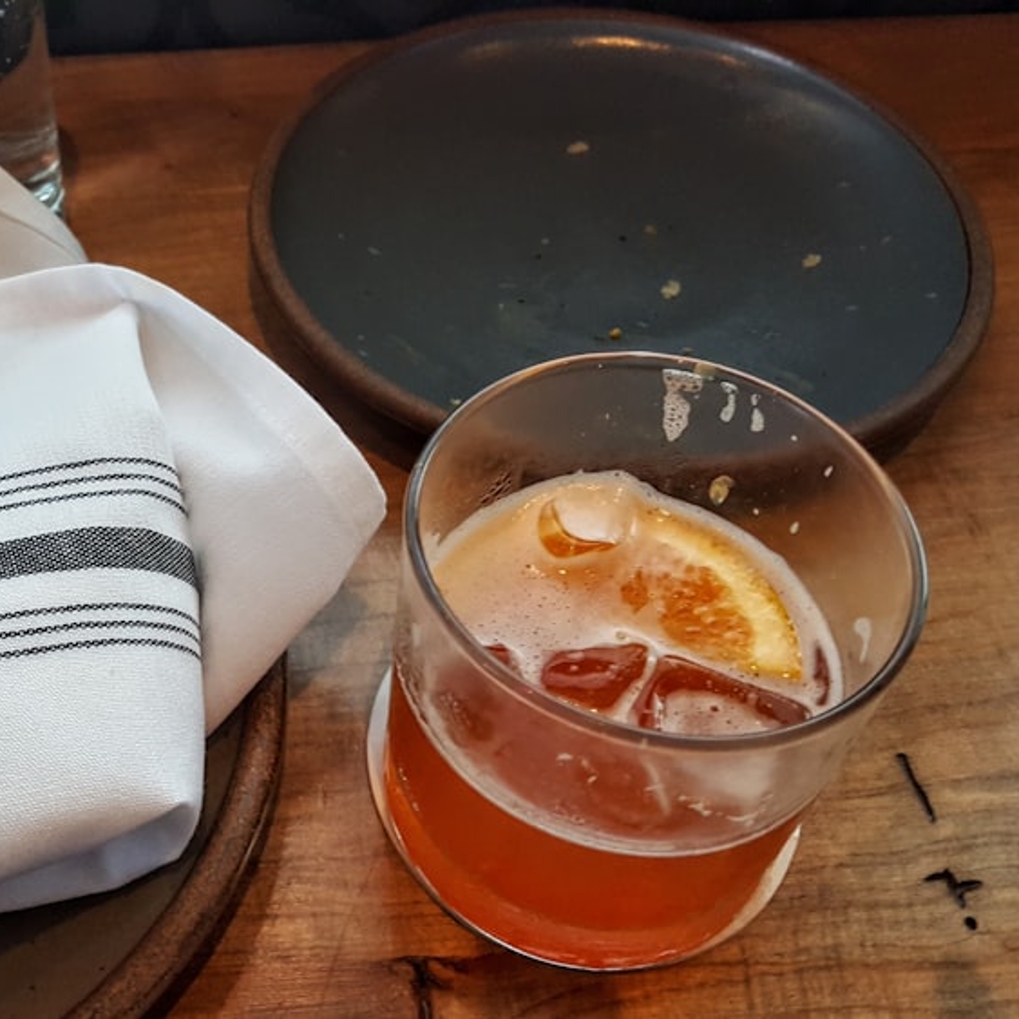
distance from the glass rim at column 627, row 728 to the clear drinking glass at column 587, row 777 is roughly 1.7 cm
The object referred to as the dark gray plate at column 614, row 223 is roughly 16.6 cm long.
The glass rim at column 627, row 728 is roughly 8.0 cm across.
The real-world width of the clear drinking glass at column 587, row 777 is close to 7.8 cm.
